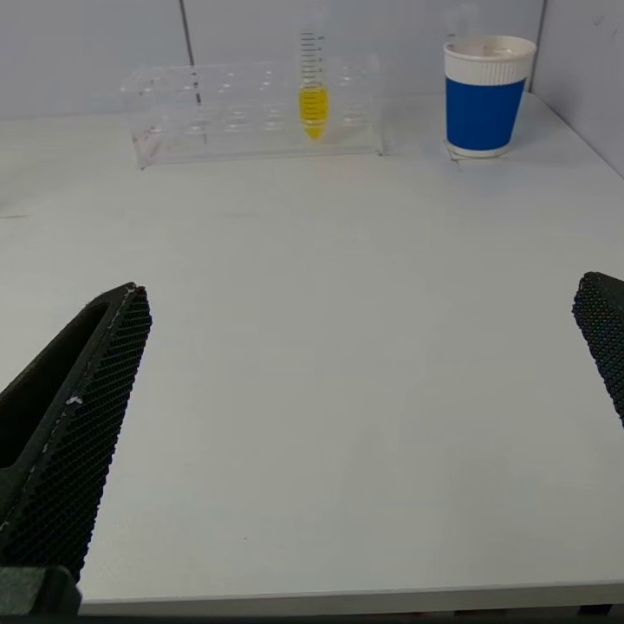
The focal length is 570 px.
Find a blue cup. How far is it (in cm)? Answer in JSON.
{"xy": [490, 61], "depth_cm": 45.5}
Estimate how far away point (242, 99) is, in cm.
67.1
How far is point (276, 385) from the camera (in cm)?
30.1
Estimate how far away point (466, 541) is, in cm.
22.5
